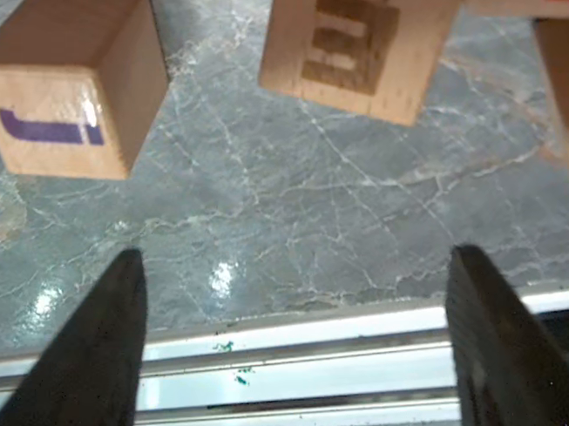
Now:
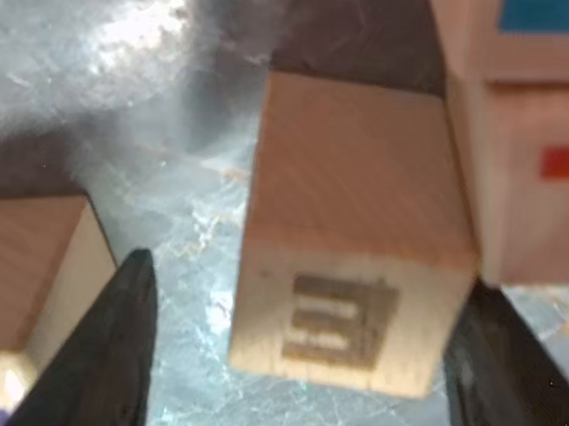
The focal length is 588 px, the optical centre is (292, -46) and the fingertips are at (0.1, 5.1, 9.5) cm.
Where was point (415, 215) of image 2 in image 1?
out of view
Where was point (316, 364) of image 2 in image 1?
[328, 86]
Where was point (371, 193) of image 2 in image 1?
out of view
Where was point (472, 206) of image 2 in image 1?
out of view
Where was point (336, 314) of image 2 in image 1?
[348, 34]
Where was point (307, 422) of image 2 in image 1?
[311, 233]
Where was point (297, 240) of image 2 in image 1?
out of view
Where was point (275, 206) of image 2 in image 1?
out of view
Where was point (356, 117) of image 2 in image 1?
out of view
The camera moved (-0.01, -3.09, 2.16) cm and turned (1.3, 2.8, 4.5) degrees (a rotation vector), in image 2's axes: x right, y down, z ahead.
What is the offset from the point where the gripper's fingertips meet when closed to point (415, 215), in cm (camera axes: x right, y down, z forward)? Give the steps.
Match in image 1: out of view, so can't triangulate
Estimated depth: about 7.8 cm
Right of the camera: about 1.6 cm
Down from the camera: about 3.2 cm
Offset = (right, down, depth) - fingertips = (1.6, 3.2, 7.8) - (0.1, 5.1, 9.5) = (1.5, -1.9, -1.7) cm
Between the fingers? no
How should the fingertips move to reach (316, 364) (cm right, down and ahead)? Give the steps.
Match in image 1: (328, 86)
Lens distortion: small
Corrected for the turn = (328, 86) rotated by (-1.3, -2.8, -4.5) degrees = (310, 98)
Shift in y = 98 - 364 = -266 px
Pixels from centre = 98 - (-46) = 144 px
Depth = (focal length * move down - pixels from centre * move ahead) / shift = (588 * (-3.09) - 144 * 2.16) / (-266) = (-1816.92 - 311.04) / (-266) = -2127.96 / (-266) = 8.0 cm
Right of the camera: about 0.3 cm
Down from the camera: about 5.2 cm
Offset = (right, down, depth) - fingertips = (0.3, 5.2, 8.0) - (0.1, 5.1, 9.5) = (0.2, 0.1, -1.5) cm
Between the fingers? yes
